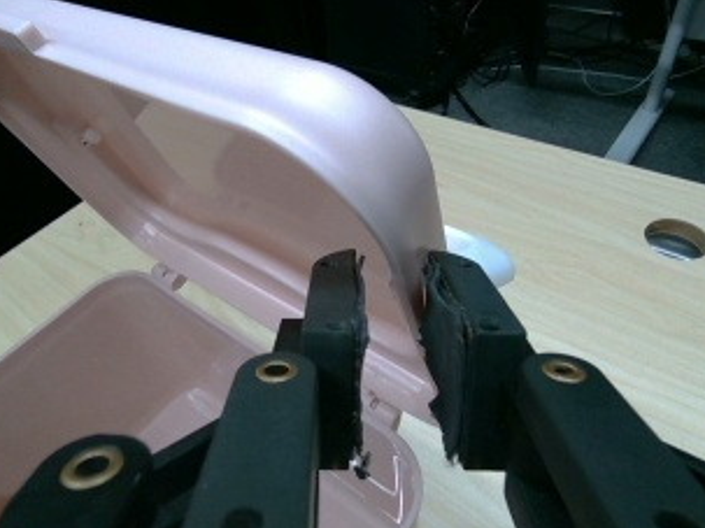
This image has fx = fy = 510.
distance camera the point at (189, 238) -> 266 millimetres
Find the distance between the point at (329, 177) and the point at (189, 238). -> 200 millimetres
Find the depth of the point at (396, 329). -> 193 millimetres
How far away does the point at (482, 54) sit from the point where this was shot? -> 1913 millimetres
